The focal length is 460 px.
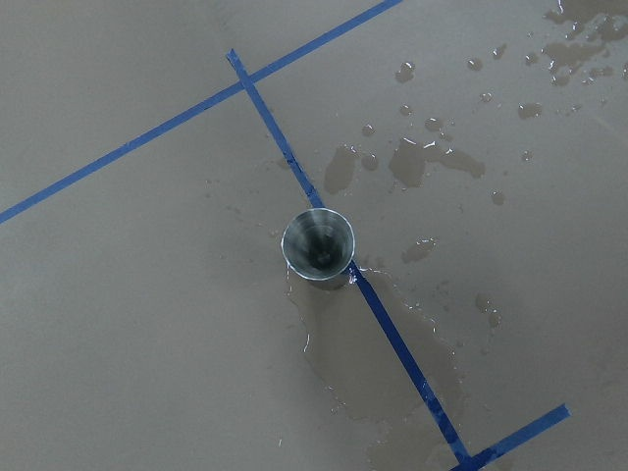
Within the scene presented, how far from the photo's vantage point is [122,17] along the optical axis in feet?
1.580

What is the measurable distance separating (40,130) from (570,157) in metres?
0.514

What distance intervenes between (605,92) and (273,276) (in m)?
0.349

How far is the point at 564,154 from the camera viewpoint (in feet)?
1.347

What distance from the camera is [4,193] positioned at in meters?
0.454

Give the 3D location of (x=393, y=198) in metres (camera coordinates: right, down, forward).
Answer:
(0.073, -0.036, 0.417)

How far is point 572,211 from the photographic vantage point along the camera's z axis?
0.400m

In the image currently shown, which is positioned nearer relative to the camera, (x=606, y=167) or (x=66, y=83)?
(x=606, y=167)

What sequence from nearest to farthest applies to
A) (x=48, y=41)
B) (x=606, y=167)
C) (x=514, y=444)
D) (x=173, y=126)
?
(x=514, y=444) < (x=606, y=167) < (x=173, y=126) < (x=48, y=41)

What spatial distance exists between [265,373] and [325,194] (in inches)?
6.64

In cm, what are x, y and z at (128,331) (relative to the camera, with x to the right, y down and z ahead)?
(-17.0, 8.5, 41.5)

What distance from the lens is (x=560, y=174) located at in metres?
0.407

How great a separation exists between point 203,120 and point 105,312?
205mm

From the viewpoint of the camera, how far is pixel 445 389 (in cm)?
38.1

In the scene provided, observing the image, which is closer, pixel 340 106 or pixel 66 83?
pixel 340 106

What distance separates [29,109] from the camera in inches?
18.49

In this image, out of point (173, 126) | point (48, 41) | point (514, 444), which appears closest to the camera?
point (514, 444)

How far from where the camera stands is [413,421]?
0.378 m

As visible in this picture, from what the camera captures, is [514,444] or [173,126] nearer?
[514,444]

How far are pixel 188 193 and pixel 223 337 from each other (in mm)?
139

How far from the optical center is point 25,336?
423 mm

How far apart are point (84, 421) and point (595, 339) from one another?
0.444 meters

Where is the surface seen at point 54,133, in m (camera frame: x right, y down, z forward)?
(-0.264, -0.106, 0.462)
